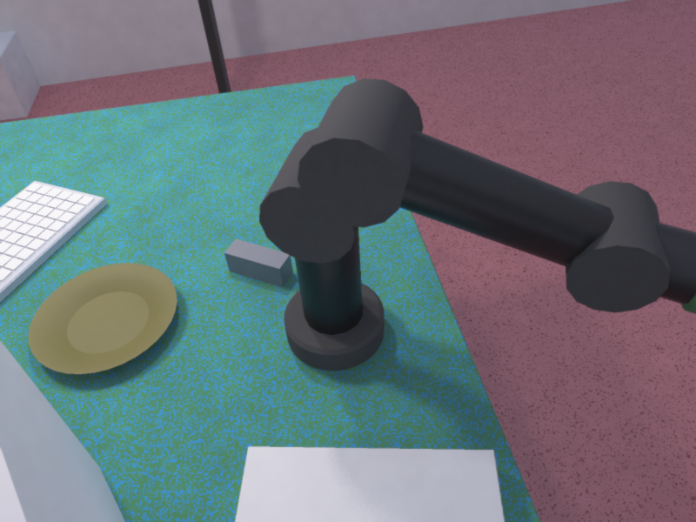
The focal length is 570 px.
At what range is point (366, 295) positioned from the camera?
0.613 meters

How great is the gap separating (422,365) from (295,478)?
0.180 meters

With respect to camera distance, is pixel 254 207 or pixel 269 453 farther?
pixel 254 207

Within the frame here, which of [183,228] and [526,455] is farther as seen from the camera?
[526,455]

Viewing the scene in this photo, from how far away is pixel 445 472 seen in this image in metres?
0.474

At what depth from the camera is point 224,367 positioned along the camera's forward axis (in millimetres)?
598

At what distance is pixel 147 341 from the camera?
609 millimetres

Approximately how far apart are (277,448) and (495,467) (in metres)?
0.187

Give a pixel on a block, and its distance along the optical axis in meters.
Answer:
[259,263], 0.662 meters

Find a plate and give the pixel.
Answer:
(103, 318)

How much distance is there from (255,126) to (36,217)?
35.9 centimetres

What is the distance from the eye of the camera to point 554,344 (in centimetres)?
154.2

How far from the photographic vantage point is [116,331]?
63.6 centimetres

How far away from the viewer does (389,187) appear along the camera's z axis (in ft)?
1.346

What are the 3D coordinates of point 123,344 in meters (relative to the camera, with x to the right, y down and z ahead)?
(-0.246, 0.091, 0.622)

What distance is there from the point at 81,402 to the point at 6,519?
38.4 cm

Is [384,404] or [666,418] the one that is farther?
[666,418]

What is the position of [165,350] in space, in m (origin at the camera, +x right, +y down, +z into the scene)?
(-0.199, 0.097, 0.618)

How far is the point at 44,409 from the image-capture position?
1.346 ft
